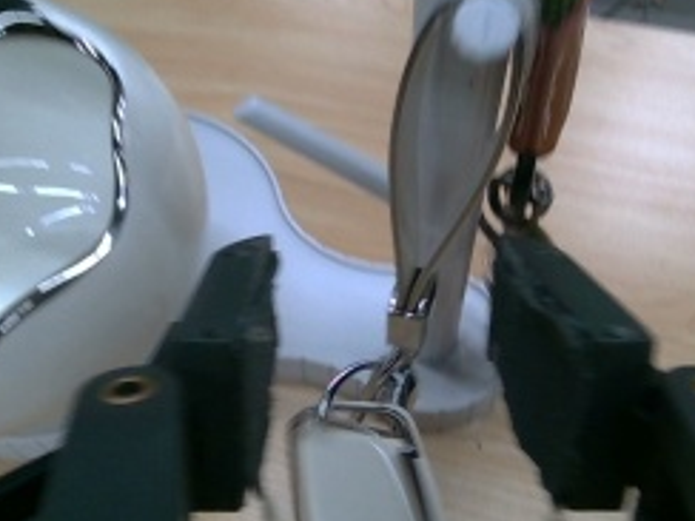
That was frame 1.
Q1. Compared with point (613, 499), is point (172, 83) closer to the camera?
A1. no

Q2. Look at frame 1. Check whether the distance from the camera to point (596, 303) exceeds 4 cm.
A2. yes

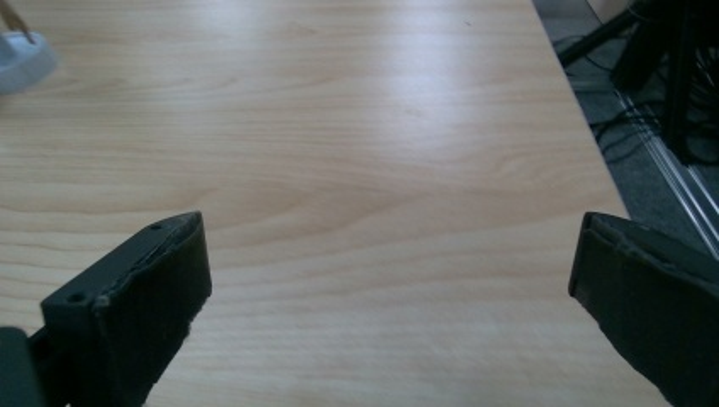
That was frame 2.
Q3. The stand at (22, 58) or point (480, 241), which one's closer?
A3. point (480, 241)

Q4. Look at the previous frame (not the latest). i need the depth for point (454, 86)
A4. around 11.5 cm

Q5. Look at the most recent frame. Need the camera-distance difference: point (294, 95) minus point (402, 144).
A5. around 3.4 cm

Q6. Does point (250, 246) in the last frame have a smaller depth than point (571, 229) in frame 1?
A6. yes

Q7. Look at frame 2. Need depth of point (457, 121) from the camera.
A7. around 20.9 cm

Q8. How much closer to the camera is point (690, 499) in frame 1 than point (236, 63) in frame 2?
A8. 19.8 cm

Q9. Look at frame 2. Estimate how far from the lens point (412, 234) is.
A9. around 16.5 cm

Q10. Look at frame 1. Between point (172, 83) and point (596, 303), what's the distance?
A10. around 28.6 cm

